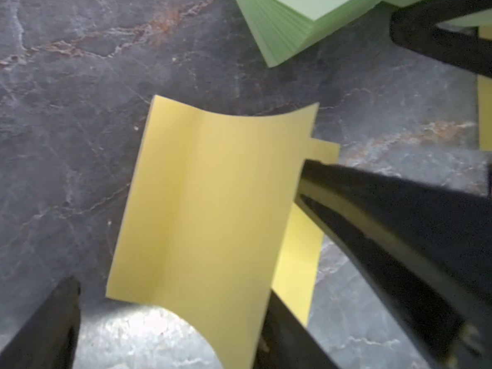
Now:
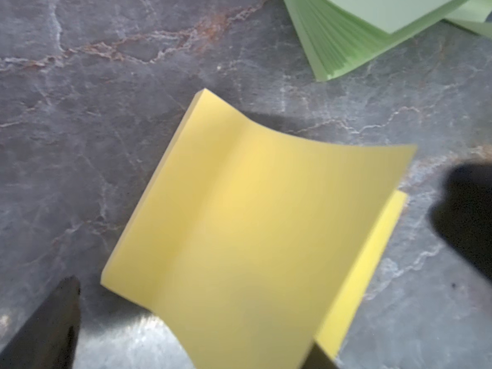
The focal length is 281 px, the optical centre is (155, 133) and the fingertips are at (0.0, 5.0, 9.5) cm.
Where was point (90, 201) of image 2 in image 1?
[56, 188]
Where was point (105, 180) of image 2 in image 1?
[70, 168]
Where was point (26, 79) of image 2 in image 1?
out of view
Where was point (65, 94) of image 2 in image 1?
[28, 89]
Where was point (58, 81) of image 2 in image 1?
[22, 77]
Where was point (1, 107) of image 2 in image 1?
out of view
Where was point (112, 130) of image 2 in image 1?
[74, 121]
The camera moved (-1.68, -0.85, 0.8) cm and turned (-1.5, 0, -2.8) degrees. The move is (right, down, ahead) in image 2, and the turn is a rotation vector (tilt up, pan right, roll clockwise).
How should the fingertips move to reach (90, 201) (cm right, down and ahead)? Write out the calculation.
Match in image 1: (56, 188)
Lens distortion: small
Without the rotation = (56, 188) rotated by (1.5, 0, 2.8) degrees = (54, 176)
Disparity in x = 54 - 90 = -36 px
Pixels from centre = 54 - 155 = -101 px
Depth = (focal length * move right - pixels from centre * move ahead) / disparity = (281 * (-1.68) - (-101) * 0.8) / (-36) = (-472.08 - (-80.8)) / (-36) = -391.28 / (-36) = 10.9 cm
Right of the camera = (x - centre x) * depth / focal length = (90 - 155) * 10.9 / 281 = -2.5 cm
Down from the camera = (y - centre y) * depth / focal length = (201 - 133) * 10.9 / 281 = 2.6 cm
Offset = (right, down, depth) - fingertips = (-2.5, 2.6, 10.9) - (0.0, 5.0, 9.5) = (-2.5, -2.4, 1.4) cm
Would closing now pinch that exact spot? no
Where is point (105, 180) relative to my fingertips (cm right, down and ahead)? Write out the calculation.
Match in image 1: (70, 168)
Lens distortion: small
Without the rotation = (70, 168) rotated by (1.5, 0, 2.8) degrees = (69, 156)
Disparity in x = 69 - 105 = -36 px
Pixels from centre = 69 - 155 = -86 px
Depth = (focal length * move right - pixels from centre * move ahead) / disparity = (281 * (-1.68) - (-86) * 0.8) / (-36) = (-472.08 - (-68.8)) / (-36) = -403.28 / (-36) = 11.2 cm
Right of the camera = (x - centre x) * depth / focal length = (105 - 155) * 11.2 / 281 = -2.0 cm
Down from the camera = (y - centre y) * depth / focal length = (180 - 133) * 11.2 / 281 = 1.9 cm
Offset = (right, down, depth) - fingertips = (-2.0, 1.9, 11.2) - (0.0, 5.0, 9.5) = (-2.0, -3.1, 1.7) cm
Would closing now pinch that exact spot? no
